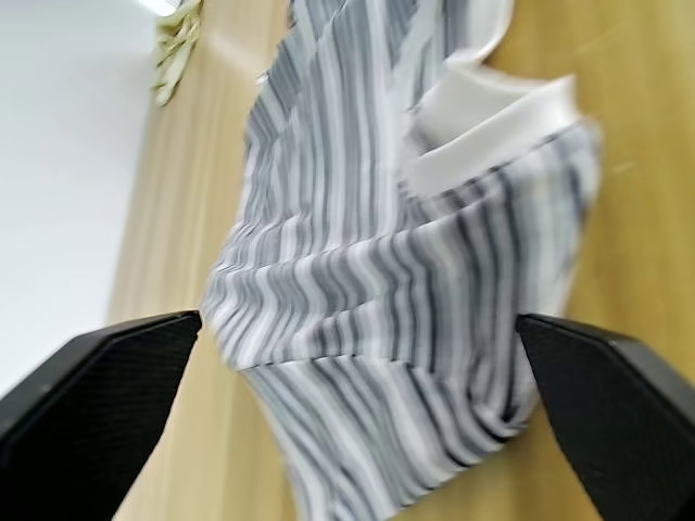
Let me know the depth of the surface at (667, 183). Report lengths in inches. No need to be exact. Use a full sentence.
The camera is separated from the surface at (667, 183) by 4 in.

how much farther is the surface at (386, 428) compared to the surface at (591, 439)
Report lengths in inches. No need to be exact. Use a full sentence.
The depth gap between the surface at (591, 439) and the farther surface at (386, 428) is 3 in.

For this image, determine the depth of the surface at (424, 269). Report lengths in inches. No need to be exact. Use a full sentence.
The surface at (424, 269) appears at a camera distance of 6 in.

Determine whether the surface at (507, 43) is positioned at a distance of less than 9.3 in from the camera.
yes

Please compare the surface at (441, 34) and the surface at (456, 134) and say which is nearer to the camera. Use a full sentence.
Between the surface at (441, 34) and the surface at (456, 134), the one more in the foreground is the surface at (456, 134).

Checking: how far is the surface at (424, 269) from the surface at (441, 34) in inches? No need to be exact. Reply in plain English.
Straight-line distance, the surface at (424, 269) to the surface at (441, 34): 5 in.

